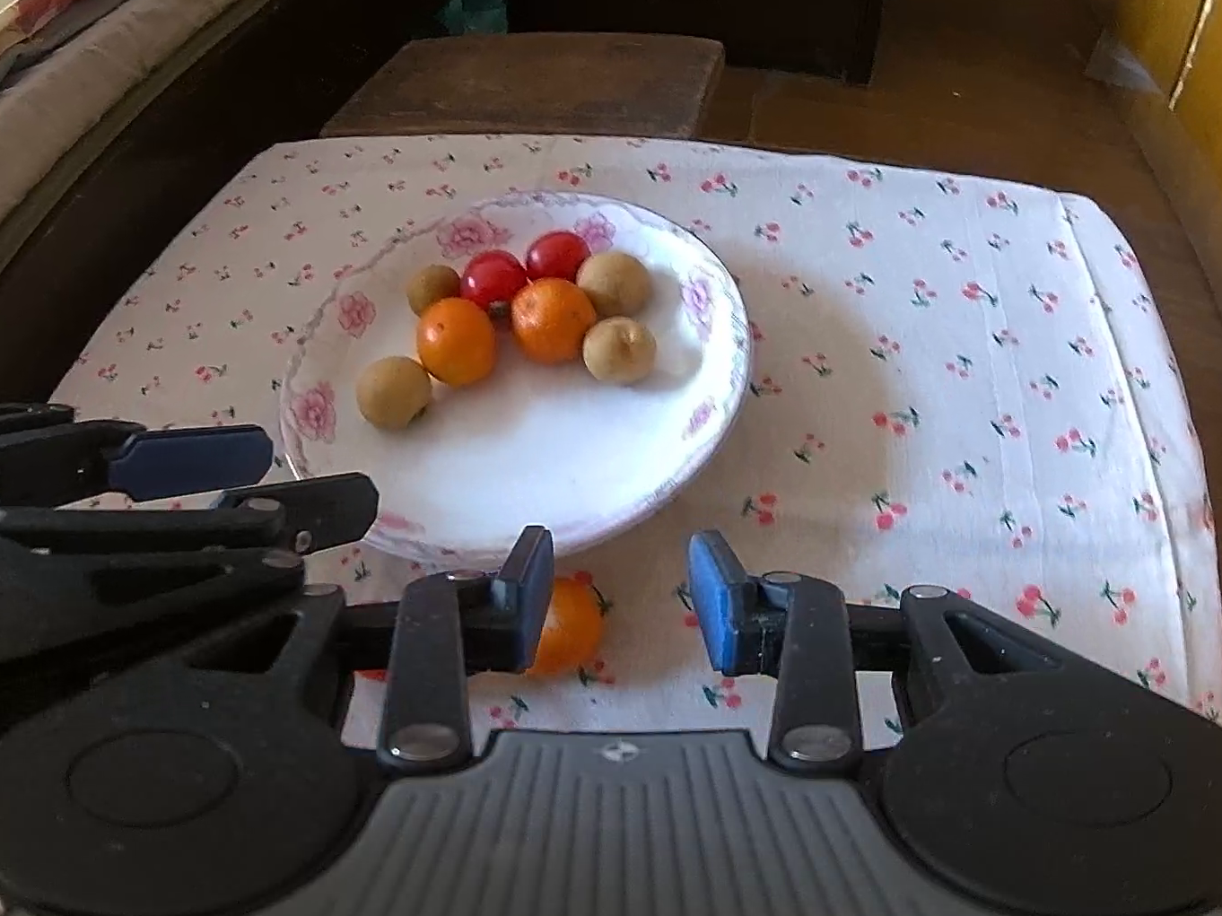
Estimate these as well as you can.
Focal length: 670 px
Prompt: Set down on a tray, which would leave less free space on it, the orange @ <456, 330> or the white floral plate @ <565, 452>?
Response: the white floral plate

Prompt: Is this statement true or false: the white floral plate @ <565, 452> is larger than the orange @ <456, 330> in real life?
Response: true

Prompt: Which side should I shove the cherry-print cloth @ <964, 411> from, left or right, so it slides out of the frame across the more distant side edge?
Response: right

